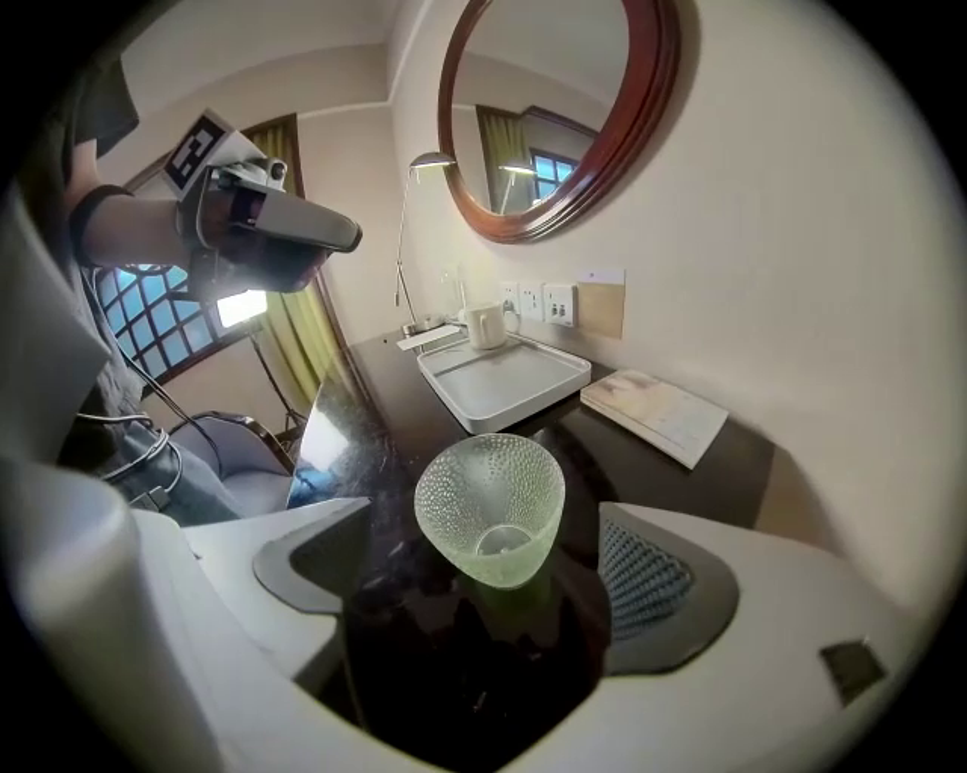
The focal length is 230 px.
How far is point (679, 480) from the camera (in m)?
0.18
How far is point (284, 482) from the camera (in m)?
0.76
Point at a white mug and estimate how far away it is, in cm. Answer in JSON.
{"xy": [485, 320], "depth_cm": 46.3}
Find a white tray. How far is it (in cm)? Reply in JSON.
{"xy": [491, 390], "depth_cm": 36.5}
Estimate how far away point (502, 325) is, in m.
0.49
